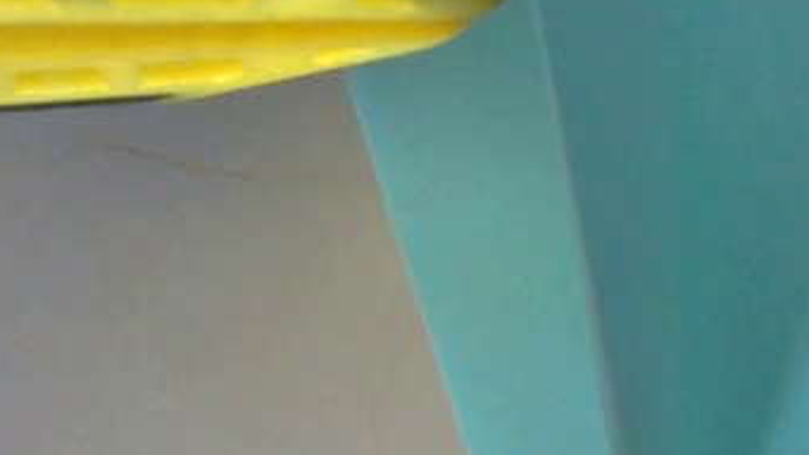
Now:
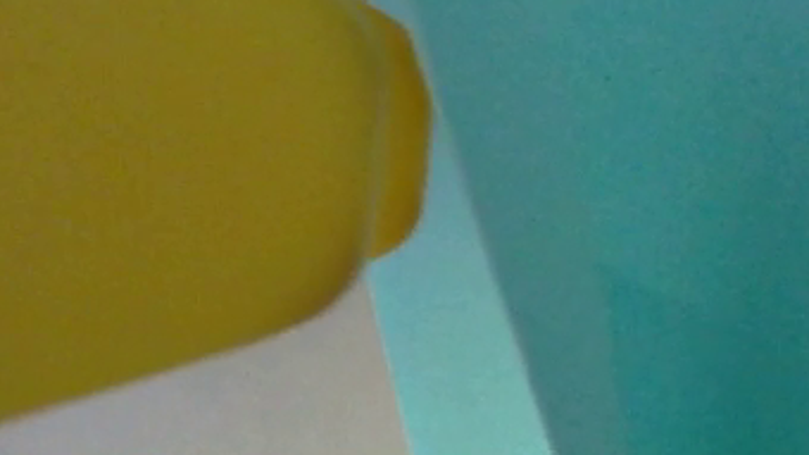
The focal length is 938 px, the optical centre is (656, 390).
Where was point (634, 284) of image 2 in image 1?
[611, 226]
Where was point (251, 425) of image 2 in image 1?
[154, 346]
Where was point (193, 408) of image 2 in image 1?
[77, 329]
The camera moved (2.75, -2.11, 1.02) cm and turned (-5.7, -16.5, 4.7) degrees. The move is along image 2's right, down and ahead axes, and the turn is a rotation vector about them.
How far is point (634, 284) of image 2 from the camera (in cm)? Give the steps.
Match in image 1: (611, 226)
Lens distortion: small
With the camera's turn undone = (611, 226) rotated by (5.7, 16.5, -4.7) degrees = (869, 115)
Parallax in x = 869 - 634 = 235 px
Pixels from centre = 869 - 656 = 213 px
Depth = (focal length · move right - pixels from centre · move ahead) / parallax = (938 · 2.75 - 213 · 1.02) / 235 = (2579.5 - 217.26) / 235 = 2362.24 / 235 = 10.1 cm
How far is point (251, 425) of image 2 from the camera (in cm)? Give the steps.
Match in image 1: (154, 346)
Lens distortion: small
With the camera's turn undone = (154, 346) rotated by (5.7, 16.5, -4.7) degrees = (455, 288)
Parallax in x = 455 - 251 = 204 px
Pixels from centre = 455 - 656 = -201 px
Depth = (focal length · move right - pixels from centre · move ahead) / parallax = (938 · 2.75 - (-201) · 1.02) / 204 = (2579.5 - (-205.02)) / 204 = 2784.52 / 204 = 13.6 cm
